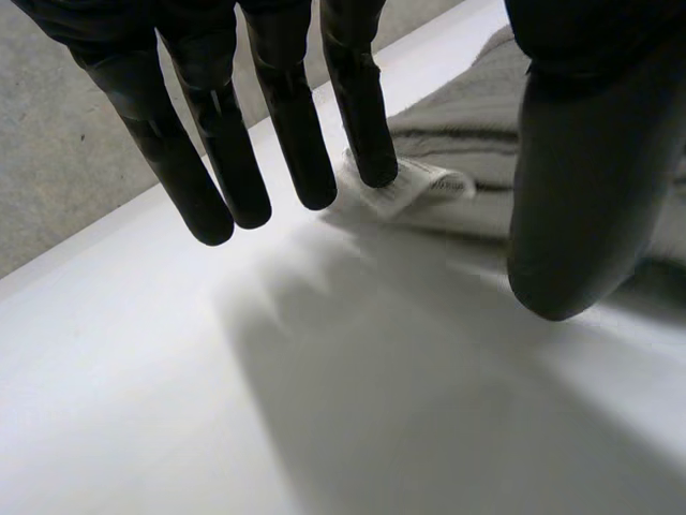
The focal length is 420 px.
Query: point (402,16) or point (105,121) nearer to camera
(1) point (402,16) (2) point (105,121)
Result: 2
Query: If you measured straight from point (100,143) to point (106,161) with a ruler, what would you get?
(1) 2.5 centimeters (2) 3.8 centimeters
Result: 1
Query: How far apart are point (56,255) and point (105,121) in real space, point to point?
(1) 36.1 centimeters (2) 9.7 centimeters (3) 69.7 centimeters (4) 18.7 centimeters
Result: 4
Query: distance camera point (106,161)
(1) 85.2 centimeters (2) 57.1 centimeters
Result: 2
